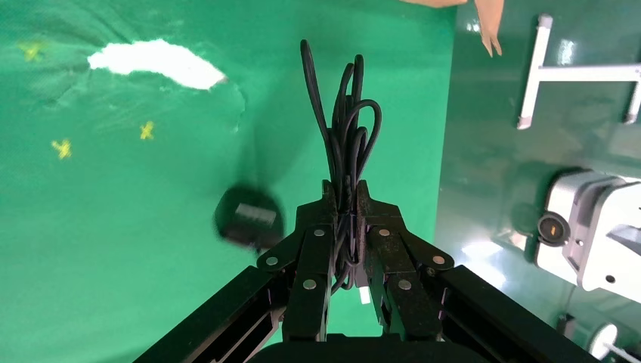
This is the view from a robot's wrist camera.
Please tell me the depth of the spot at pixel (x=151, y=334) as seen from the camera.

Close to 33.3cm.

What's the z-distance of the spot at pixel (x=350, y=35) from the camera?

33.4cm, roughly.

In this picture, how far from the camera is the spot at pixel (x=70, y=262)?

28.5cm.

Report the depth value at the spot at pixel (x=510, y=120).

Maybe 45.8cm.

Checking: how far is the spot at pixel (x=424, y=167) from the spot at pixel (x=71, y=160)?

It's about 36.6cm.

